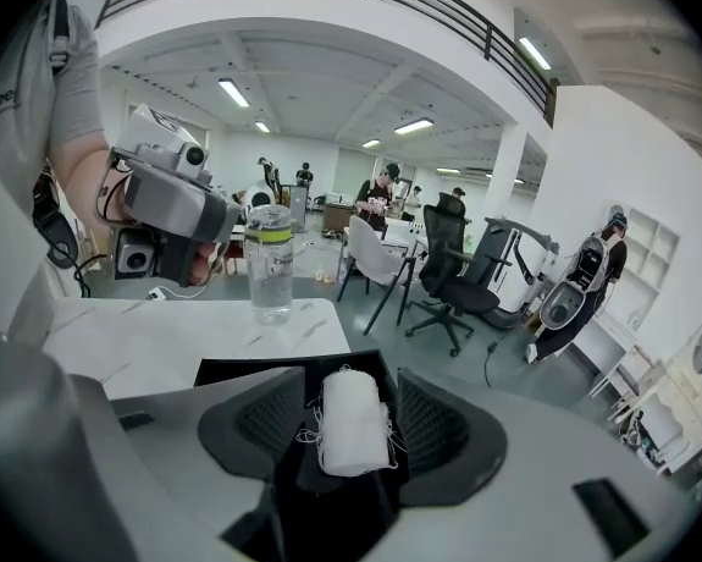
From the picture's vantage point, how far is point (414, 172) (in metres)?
5.191

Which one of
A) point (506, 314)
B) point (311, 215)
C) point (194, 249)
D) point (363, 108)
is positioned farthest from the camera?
point (311, 215)

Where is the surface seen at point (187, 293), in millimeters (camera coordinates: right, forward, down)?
(-1375, 1254, 112)

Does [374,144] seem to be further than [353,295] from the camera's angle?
Yes

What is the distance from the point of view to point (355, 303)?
1.631 meters

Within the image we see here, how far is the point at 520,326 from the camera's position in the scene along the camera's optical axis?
5.480 ft

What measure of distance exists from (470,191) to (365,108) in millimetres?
3949

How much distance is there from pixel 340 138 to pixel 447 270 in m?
5.505

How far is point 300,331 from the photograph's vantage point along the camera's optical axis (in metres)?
0.275

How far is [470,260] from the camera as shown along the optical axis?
93.5cm

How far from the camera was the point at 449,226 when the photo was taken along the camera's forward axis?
1347mm

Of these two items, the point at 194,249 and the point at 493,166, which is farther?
the point at 493,166

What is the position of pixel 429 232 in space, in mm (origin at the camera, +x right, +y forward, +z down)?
(590, 1304, -363)

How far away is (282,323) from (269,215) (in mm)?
164

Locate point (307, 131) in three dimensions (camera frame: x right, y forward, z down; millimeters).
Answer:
(-1269, 4352, -4297)

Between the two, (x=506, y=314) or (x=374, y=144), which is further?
(x=374, y=144)

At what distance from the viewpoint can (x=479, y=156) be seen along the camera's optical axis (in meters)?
3.410

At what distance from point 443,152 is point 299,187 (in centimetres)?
380.8

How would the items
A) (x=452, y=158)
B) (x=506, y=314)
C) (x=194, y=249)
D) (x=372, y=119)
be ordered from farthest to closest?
(x=452, y=158) → (x=372, y=119) → (x=506, y=314) → (x=194, y=249)

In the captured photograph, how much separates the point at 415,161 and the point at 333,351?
6213mm

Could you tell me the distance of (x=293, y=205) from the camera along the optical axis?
3.599 metres

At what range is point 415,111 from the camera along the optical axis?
7.873 feet

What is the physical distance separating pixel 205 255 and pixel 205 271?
0.057 feet
